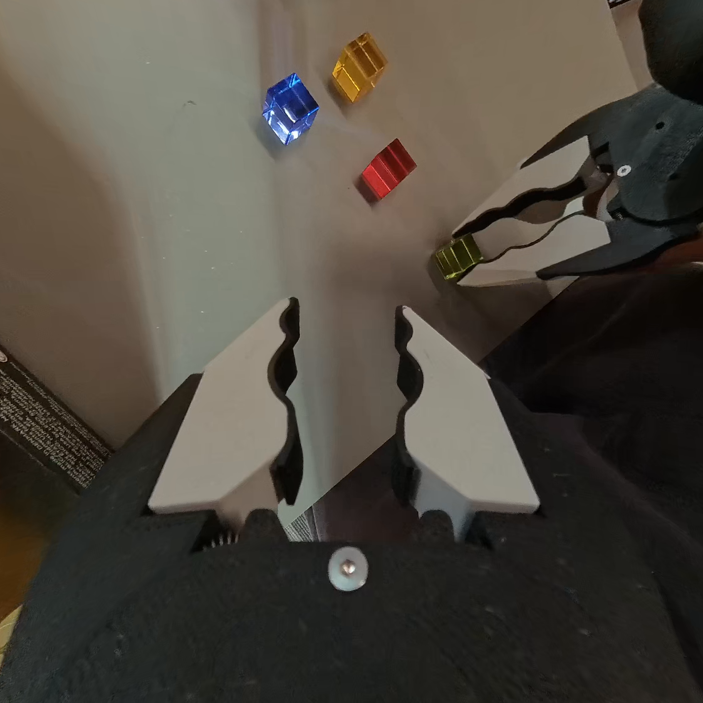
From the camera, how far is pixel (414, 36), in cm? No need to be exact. about 26 centimeters
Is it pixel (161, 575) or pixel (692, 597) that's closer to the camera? pixel (161, 575)
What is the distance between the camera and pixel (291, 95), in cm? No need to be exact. about 20 centimeters
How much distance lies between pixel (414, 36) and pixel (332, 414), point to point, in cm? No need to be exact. about 31 centimeters
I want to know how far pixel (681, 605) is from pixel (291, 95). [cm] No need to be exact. about 34 centimeters
